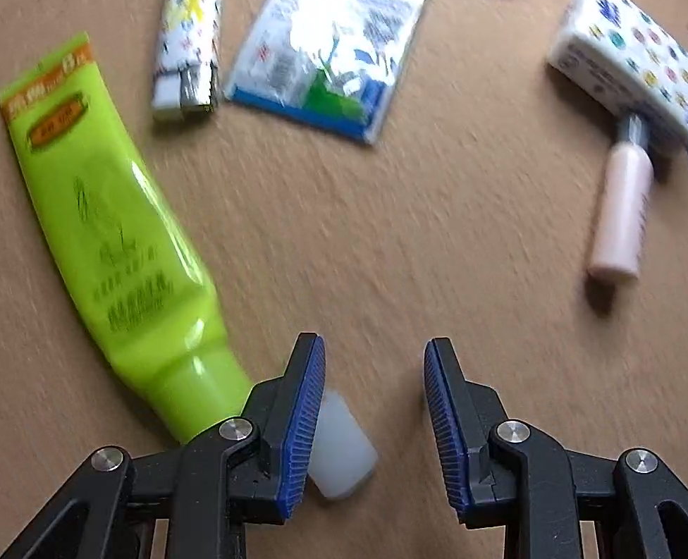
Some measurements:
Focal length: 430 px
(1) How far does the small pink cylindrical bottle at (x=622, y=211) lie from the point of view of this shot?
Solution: Roughly 13.3cm from the viewpoint.
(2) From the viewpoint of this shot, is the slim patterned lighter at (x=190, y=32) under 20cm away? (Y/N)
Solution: Y
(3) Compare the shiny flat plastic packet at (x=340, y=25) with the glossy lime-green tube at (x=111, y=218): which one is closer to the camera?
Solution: The glossy lime-green tube.
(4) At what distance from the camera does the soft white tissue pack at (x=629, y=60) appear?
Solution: The camera is 12.9cm from the soft white tissue pack at (x=629, y=60).
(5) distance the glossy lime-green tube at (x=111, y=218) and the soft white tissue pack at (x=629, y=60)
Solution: approx 19.6cm
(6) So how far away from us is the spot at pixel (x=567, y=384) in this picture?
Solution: Its depth is about 14.3cm.
